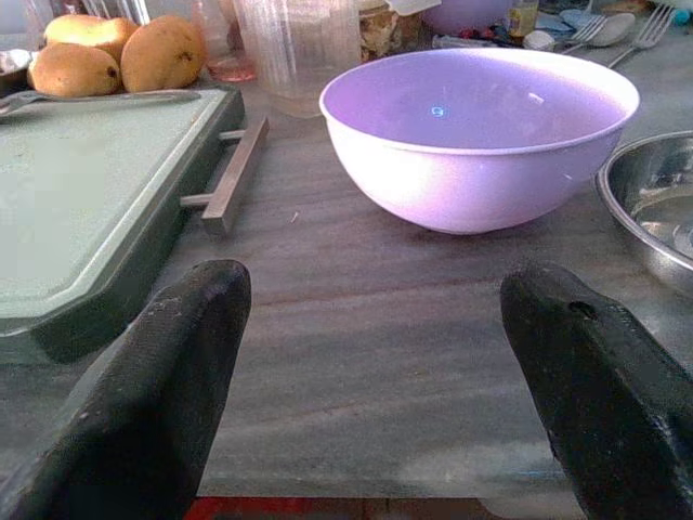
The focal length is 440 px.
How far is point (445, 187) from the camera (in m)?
0.166
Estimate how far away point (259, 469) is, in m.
0.135
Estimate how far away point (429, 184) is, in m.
0.166
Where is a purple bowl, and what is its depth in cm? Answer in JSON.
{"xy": [476, 134], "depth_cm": 24.9}
